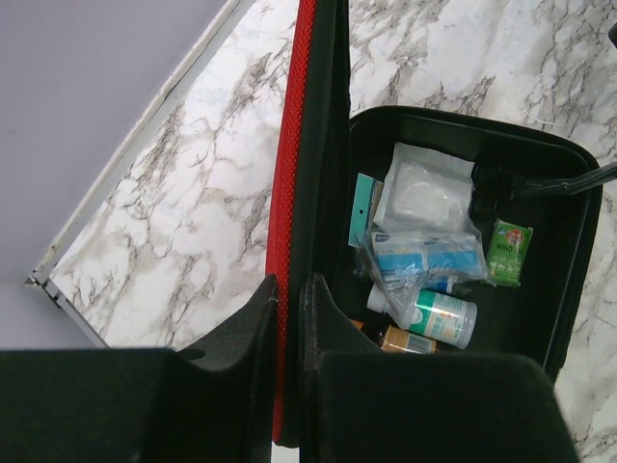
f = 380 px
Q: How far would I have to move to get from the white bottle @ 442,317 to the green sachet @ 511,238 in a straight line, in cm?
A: About 10.4 centimetres apart.
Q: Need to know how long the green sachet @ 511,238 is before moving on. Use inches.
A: 2.3 inches or so.
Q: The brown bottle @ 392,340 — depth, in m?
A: Depth: 0.361 metres.
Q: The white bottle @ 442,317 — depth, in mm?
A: Roughly 349 millimetres.
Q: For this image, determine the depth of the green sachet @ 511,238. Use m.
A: The camera is 0.364 metres from the green sachet @ 511,238.
